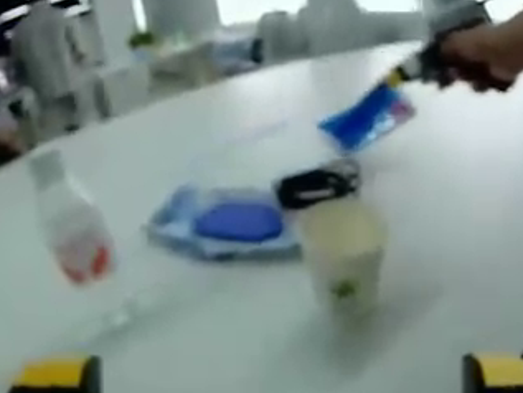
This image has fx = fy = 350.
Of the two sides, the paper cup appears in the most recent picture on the right.
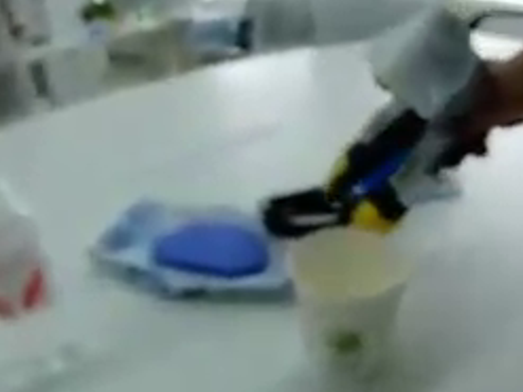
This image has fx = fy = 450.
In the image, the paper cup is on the right.
